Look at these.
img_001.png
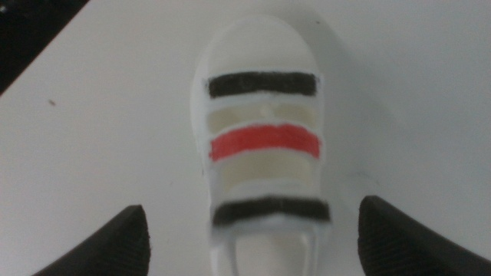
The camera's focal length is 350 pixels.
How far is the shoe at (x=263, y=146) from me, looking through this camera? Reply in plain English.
That's 12.7cm.
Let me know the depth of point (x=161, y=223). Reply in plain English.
15.1cm from the camera.
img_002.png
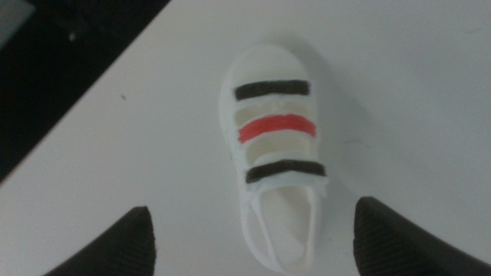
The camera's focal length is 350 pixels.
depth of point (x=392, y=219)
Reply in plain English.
About 9.7cm from the camera.
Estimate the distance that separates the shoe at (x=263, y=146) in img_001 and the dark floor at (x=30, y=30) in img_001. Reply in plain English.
About 10.7cm, straight-line.
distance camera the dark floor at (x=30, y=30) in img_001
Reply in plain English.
That's 14.3cm.
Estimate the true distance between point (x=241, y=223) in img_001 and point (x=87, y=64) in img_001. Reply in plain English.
It comes to 9.1cm.
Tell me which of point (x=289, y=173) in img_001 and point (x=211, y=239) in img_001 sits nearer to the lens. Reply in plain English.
Point (x=289, y=173) in img_001 is closer to the camera.
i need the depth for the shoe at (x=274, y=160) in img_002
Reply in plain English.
It's 18.4cm away.
